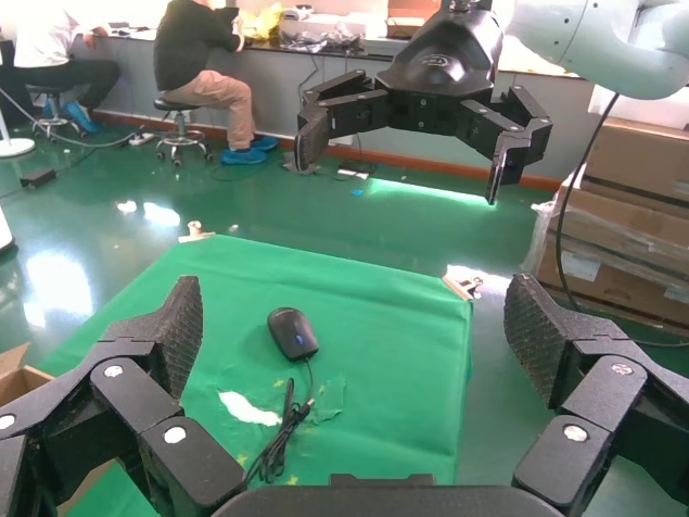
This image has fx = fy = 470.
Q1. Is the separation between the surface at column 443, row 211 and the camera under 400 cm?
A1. Yes.

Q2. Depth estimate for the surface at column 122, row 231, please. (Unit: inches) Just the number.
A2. 97

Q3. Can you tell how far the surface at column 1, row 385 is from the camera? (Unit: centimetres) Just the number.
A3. 57

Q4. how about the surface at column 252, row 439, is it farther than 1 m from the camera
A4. No.

